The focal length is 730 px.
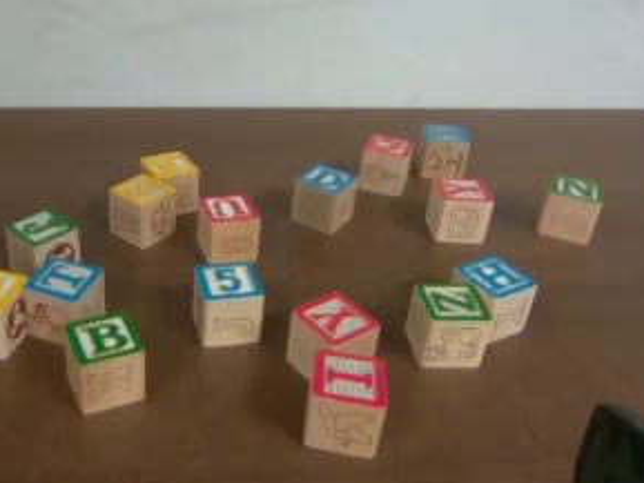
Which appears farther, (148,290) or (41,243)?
(148,290)

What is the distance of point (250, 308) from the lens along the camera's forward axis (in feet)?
1.183

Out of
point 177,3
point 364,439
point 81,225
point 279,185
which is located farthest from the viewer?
point 177,3

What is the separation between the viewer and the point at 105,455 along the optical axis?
11.82 inches

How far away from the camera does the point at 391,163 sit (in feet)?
1.670

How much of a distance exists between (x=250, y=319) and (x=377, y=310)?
0.080 meters

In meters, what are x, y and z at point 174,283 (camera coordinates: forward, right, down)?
(0.407, -0.084, 0.024)

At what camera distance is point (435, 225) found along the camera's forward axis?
0.476m

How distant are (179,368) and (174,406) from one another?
0.083 ft

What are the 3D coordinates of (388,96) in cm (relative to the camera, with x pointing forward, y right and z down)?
(65.0, 5.5, -12.7)

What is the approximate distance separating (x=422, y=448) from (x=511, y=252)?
185mm

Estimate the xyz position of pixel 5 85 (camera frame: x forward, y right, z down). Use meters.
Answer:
(0.567, -0.265, -0.131)

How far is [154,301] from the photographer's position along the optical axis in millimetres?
391

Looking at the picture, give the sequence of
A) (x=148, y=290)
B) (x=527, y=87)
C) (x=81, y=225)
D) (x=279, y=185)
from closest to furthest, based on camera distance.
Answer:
(x=148, y=290)
(x=81, y=225)
(x=279, y=185)
(x=527, y=87)

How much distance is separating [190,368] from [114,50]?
1.078ft

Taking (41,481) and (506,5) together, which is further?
(506,5)

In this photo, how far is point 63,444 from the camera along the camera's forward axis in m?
0.301

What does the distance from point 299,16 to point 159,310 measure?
1.023 ft

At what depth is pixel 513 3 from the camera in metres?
0.627

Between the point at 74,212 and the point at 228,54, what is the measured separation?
215mm

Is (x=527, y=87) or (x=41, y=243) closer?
(x=41, y=243)

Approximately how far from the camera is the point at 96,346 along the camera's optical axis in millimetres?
312

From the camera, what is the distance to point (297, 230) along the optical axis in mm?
470
